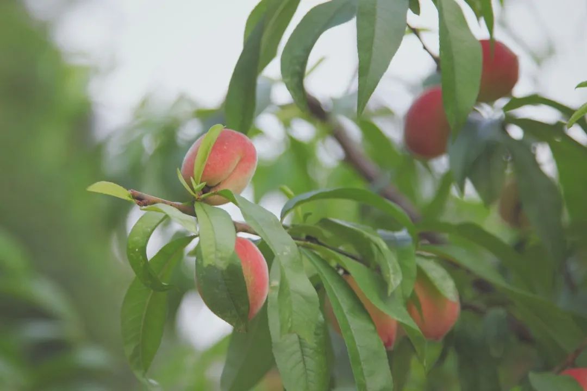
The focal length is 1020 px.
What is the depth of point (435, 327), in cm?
84.0
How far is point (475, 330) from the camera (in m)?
0.949
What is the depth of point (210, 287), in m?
0.678
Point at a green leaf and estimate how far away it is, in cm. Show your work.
Location: (291, 270)
Opposite edges: (229, 191), (312, 336)
Span in the image = √((312 − 229)² + (336 − 191)²) = 167 px
Real span ≈ 11.0 cm
Depth = focal length × real span ÷ span in the image = 1020 × 11.0 ÷ 167 = 67.2 cm
